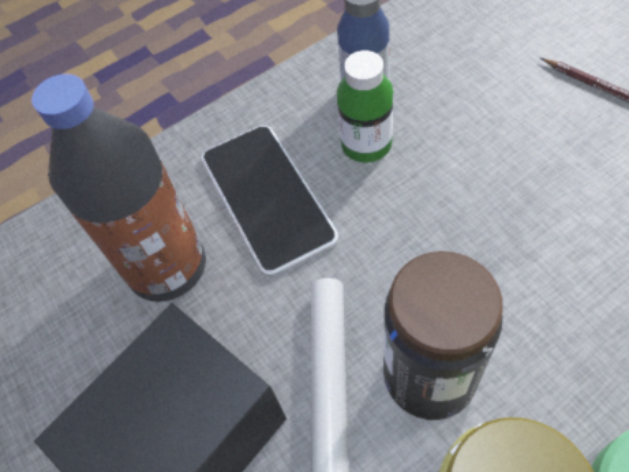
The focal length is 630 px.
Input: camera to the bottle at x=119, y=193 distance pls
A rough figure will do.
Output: 39 cm
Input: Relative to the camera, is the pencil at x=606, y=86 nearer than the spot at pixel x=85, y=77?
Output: yes
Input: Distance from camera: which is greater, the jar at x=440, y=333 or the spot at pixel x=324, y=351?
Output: the spot at pixel x=324, y=351
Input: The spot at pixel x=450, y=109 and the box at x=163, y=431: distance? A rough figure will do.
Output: 38 cm
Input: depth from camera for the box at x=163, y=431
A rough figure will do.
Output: 38 cm
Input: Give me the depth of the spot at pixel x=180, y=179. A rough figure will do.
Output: 58 cm
